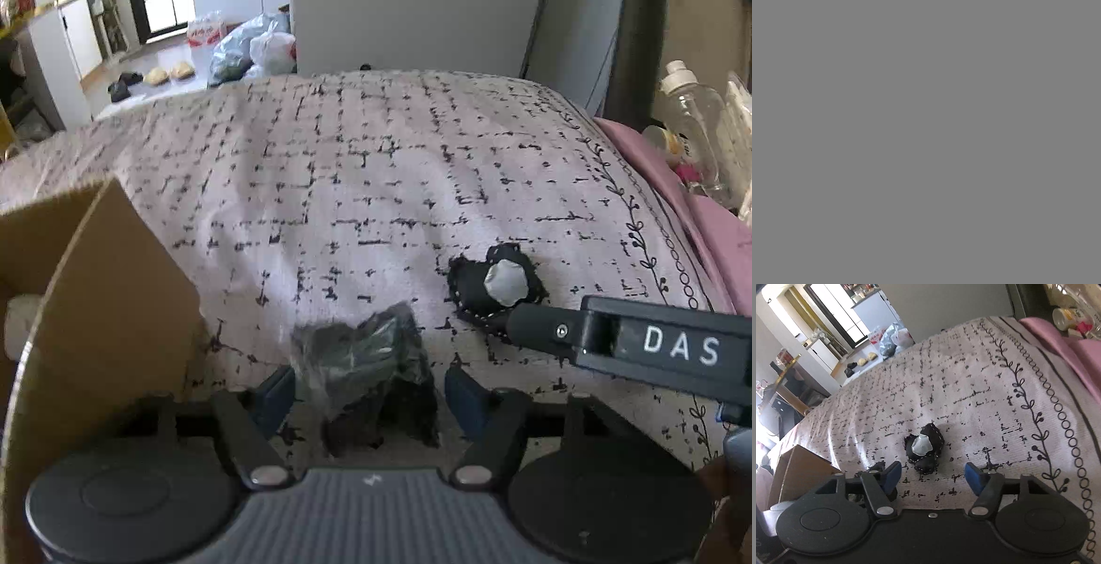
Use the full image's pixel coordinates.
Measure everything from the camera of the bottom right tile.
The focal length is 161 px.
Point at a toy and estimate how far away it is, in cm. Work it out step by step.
Position in the image: (926, 450)
Endpoints: (918, 435), (937, 468)
Size in the image = √((937 - 918)² + (468 - 435)²) = 38 px
Actual size ≈ 4.6 cm
Depth = focal length · actual size / size in the image = 161 · 4.6 / 38 = 19.5 cm
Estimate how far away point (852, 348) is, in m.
2.69
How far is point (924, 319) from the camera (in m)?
1.08
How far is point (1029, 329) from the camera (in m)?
0.25
